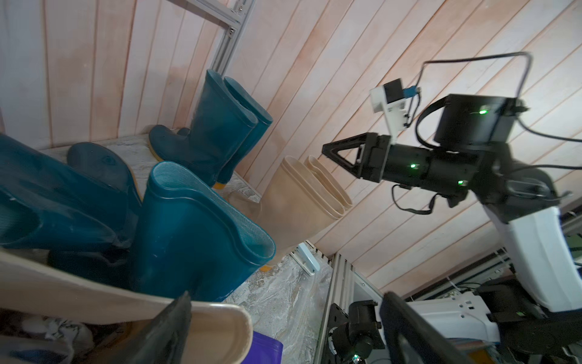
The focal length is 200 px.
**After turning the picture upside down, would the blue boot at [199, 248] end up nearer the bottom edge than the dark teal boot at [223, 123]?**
No.

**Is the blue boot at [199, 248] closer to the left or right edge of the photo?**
Left.

